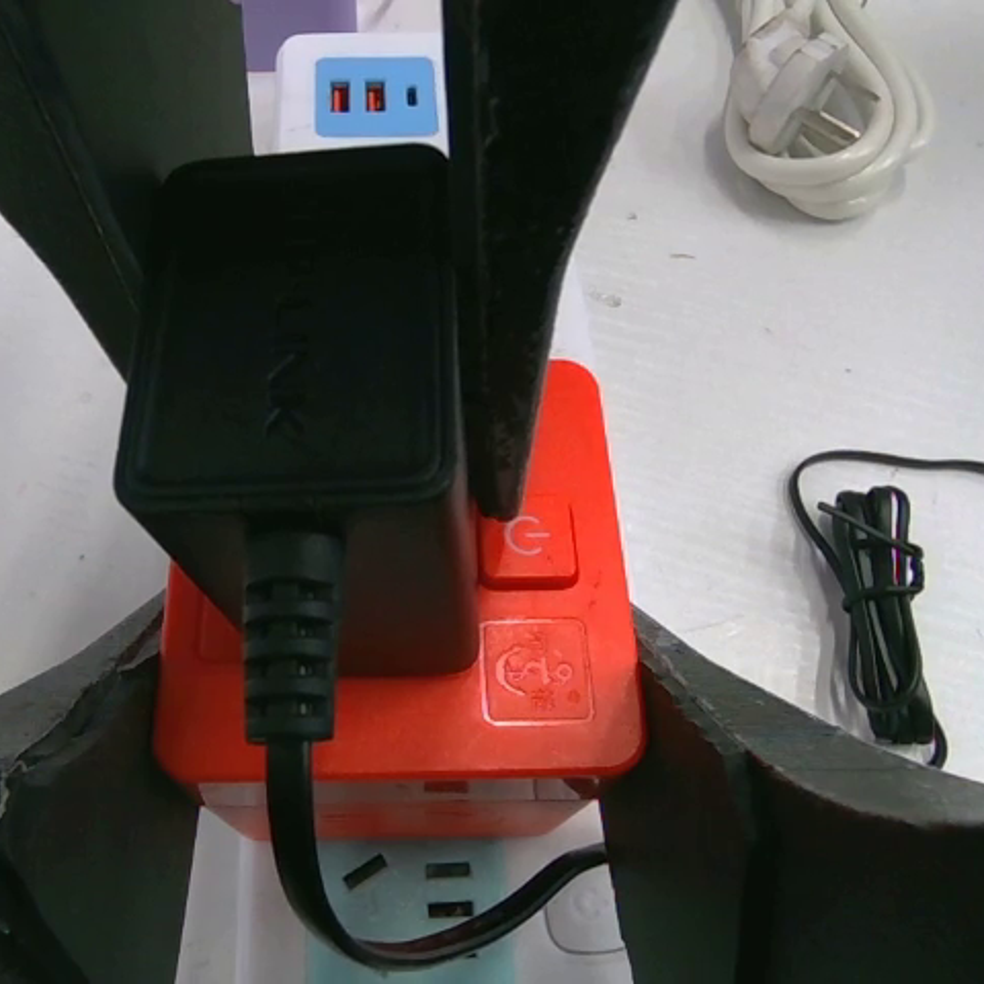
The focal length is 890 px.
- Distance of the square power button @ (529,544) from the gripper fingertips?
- 39 mm
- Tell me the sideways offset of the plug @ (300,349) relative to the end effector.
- Left by 8 mm
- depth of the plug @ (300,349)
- 76 mm
